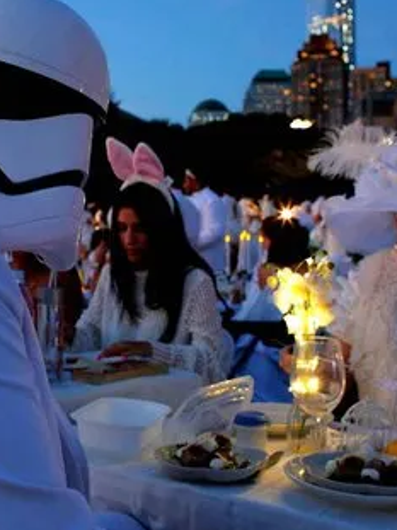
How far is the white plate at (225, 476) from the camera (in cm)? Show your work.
Endpoints: (154, 458), (279, 459)
True size ≈ 32.6 cm
Size in the image = sqrt((279 - 154)^2 + (459 - 458)^2) = 125 px
Focal length ≈ 790 px
Distance = focal length * true size / size in the image = 790 * 32.6 / 125 = 206.0 cm
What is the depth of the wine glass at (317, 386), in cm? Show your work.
Endpoints: (317, 335), (317, 449)
True size ≈ 32.9 cm
Size in the image = 449 - 335 = 114 px
Distance = focal length * true size / size in the image = 790 * 32.9 / 114 = 228.0 cm
